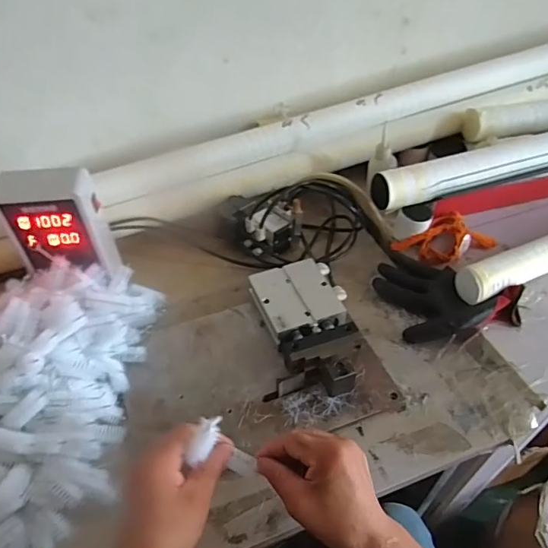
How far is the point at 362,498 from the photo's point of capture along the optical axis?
352 millimetres

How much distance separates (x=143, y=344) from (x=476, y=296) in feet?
1.46

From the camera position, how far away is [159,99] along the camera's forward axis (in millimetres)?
767

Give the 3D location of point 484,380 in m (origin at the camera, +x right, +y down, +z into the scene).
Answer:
(0.264, 0.138, 0.549)

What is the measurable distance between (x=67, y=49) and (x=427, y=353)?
0.66 metres

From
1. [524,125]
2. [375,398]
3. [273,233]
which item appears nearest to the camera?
[375,398]

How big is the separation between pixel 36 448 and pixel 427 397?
0.44 metres

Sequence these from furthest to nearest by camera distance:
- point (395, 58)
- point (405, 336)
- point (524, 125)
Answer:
point (395, 58), point (524, 125), point (405, 336)

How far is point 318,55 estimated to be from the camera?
81.9 cm

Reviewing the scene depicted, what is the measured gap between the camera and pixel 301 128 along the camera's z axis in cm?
78.4

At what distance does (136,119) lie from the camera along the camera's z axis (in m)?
0.77

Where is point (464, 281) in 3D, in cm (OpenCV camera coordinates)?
(25.7, 1.7, 61.6)

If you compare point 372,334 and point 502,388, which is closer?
point 502,388

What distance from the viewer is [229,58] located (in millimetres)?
766

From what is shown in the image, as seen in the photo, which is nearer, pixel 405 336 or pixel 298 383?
pixel 298 383

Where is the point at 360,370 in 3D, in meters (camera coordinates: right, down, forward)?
(0.111, 0.128, 0.563)

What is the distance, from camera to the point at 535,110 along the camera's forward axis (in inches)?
33.19

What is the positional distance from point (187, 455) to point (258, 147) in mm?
541

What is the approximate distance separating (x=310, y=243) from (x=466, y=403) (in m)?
0.35

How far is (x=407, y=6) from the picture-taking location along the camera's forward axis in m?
0.82

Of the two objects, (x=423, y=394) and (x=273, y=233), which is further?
(x=273, y=233)

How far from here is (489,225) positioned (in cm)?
74.6

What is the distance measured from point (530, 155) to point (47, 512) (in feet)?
2.52
